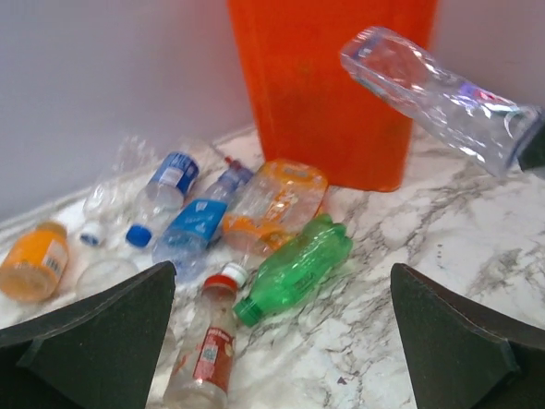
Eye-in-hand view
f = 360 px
**Question:** With scissors working down from the picture's top, which of the green bottle at pixel (x=292, y=271) or the blue-capped bottle at pixel (x=161, y=198) do they reach first?
**Answer:** the blue-capped bottle

**Question:** Turn this picture upside down. Is the blue-capped bottle at pixel (x=161, y=198) then on the left or right of the green bottle at pixel (x=292, y=271)?
**Answer:** right

**Question:** Assuming x increases rightward, does the blue-capped bottle at pixel (x=161, y=198) have a larger x-coordinate than the image's centre pixel?
**Answer:** no

**Question:** If a horizontal line swept down the image from its top edge, which would it touch first, the blue-capped bottle at pixel (x=161, y=198) or the green cap at pixel (x=247, y=311)?
**Answer:** the blue-capped bottle

